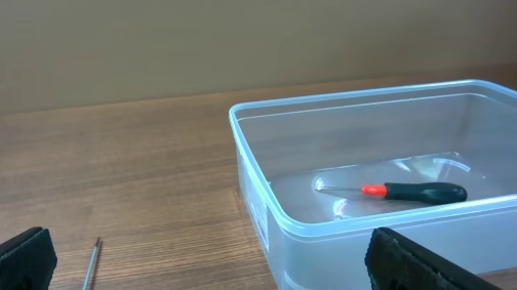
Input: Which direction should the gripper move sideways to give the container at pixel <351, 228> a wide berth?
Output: left
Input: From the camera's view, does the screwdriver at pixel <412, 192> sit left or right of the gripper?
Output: right
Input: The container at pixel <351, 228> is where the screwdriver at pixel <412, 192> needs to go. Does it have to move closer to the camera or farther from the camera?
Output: closer
